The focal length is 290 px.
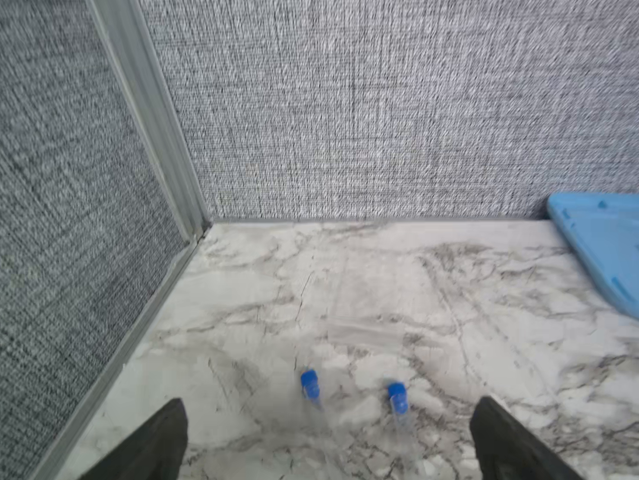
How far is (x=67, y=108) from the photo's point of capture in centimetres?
33.3

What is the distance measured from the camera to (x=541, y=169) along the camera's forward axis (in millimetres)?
453

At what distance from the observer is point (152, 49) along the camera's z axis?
41.2 centimetres

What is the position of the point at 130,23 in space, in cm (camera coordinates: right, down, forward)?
(-24.1, -25.7, 38.6)

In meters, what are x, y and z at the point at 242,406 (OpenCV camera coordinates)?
(-0.069, 0.142, 0.260)

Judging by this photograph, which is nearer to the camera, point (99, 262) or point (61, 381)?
point (61, 381)

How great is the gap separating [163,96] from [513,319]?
0.539 metres

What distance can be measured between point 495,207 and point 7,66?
0.630m

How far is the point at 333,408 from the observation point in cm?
25.3

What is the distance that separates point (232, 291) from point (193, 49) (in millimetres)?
314

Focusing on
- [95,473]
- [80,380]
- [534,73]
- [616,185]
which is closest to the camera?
[95,473]

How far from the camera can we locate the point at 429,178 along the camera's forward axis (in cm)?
47.8

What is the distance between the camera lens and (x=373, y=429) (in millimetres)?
237

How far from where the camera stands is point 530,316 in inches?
12.21

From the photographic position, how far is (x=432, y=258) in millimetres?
394

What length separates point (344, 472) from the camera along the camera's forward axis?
216mm

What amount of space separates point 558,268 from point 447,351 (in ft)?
0.674

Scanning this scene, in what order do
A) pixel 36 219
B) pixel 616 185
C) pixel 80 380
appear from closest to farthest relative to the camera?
pixel 36 219, pixel 80 380, pixel 616 185

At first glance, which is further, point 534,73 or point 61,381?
point 534,73

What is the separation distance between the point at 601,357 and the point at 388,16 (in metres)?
0.426

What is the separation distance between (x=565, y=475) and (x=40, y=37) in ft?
1.570

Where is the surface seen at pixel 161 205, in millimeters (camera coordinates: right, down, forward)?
(-258, -52, 483)

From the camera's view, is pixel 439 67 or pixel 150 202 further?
pixel 150 202
